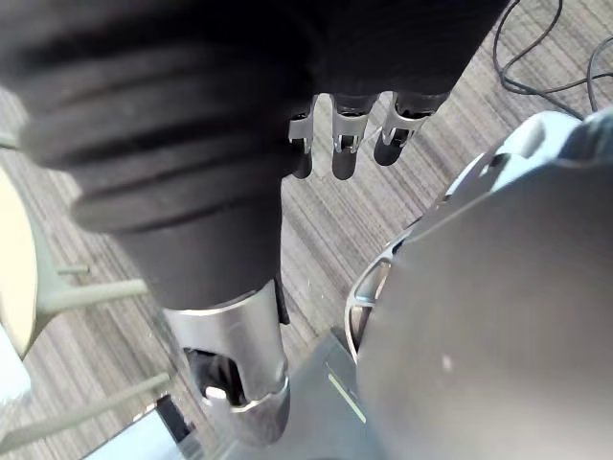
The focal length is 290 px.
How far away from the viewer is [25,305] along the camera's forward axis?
31.8cm

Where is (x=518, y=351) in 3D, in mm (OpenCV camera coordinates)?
(62, 31, 82)

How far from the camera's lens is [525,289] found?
83 millimetres

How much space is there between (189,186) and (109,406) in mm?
879

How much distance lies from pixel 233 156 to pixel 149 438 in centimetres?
90.6

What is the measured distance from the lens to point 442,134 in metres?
0.538

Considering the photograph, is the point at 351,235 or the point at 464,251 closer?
the point at 464,251

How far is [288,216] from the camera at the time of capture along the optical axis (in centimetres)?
65.0

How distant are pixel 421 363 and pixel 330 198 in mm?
551

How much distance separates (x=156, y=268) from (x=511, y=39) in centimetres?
68.9

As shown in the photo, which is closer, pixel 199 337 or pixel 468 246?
pixel 199 337

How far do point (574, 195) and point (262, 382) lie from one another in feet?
0.331

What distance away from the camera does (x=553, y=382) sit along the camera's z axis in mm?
68

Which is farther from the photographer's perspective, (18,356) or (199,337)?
(18,356)

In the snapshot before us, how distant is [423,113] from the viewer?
126mm

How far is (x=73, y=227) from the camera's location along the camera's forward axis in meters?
0.889

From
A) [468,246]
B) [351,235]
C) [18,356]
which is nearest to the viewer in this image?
[468,246]

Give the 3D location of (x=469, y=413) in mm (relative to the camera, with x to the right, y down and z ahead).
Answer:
(39, 39, 66)

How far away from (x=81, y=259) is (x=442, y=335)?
1.069 m

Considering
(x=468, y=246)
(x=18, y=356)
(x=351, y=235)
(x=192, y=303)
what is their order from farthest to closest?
(x=351, y=235)
(x=18, y=356)
(x=468, y=246)
(x=192, y=303)

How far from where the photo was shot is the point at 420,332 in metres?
0.080

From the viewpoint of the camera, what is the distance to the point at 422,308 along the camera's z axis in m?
0.093

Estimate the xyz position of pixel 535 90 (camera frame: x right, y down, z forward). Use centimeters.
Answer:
(40.2, -25.5, 48.8)
